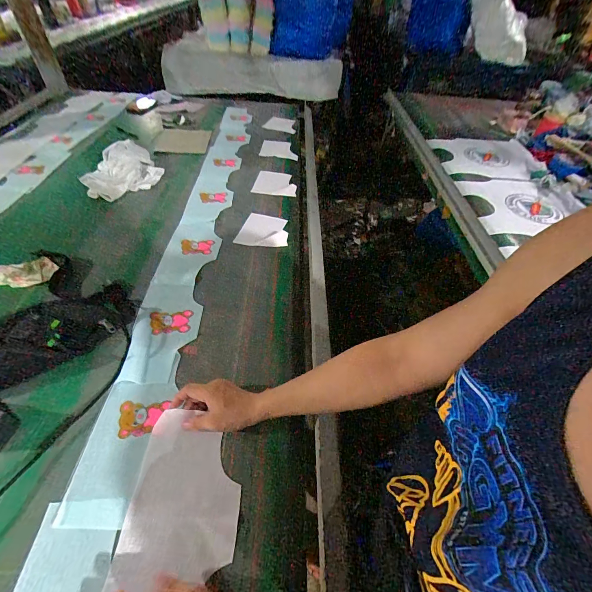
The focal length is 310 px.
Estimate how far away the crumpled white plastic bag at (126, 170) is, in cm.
101.7
